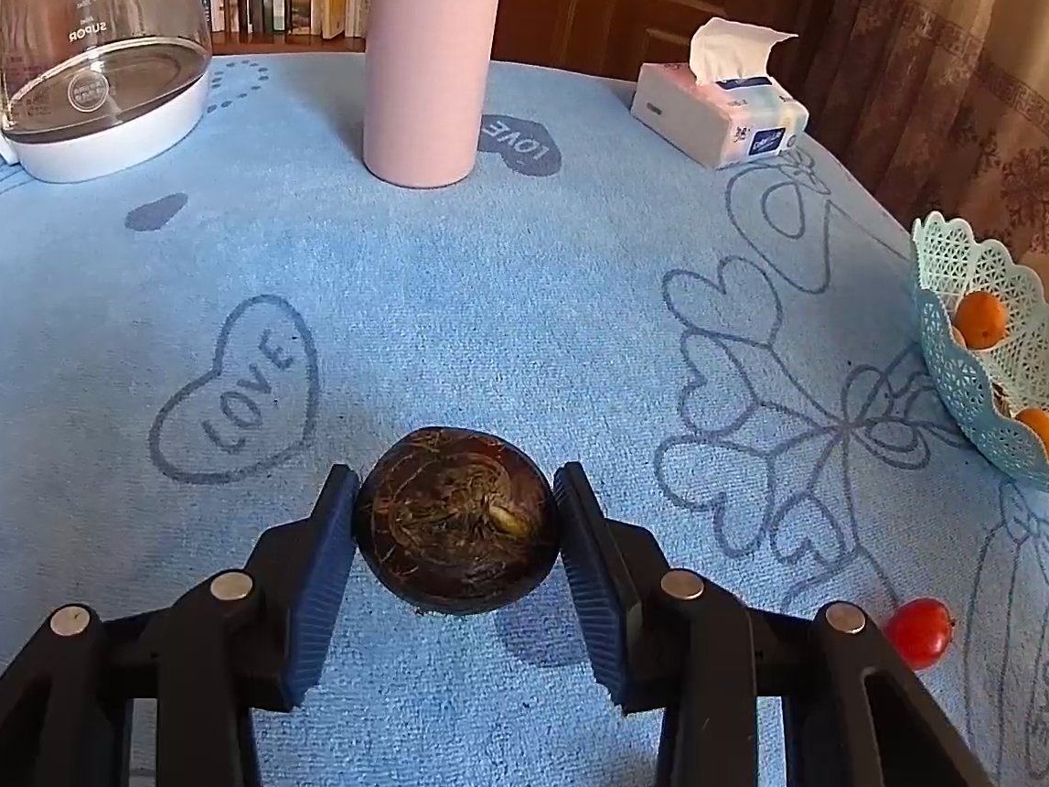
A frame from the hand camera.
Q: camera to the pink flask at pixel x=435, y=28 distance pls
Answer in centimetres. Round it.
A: Maybe 23 cm.
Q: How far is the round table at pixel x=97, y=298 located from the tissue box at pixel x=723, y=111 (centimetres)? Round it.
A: 38 cm
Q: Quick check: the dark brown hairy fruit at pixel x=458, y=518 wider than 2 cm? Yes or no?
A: yes
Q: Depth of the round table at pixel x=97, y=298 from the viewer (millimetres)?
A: Its depth is about 206 mm.
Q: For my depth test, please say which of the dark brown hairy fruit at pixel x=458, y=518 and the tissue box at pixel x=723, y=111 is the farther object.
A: Probably the tissue box.
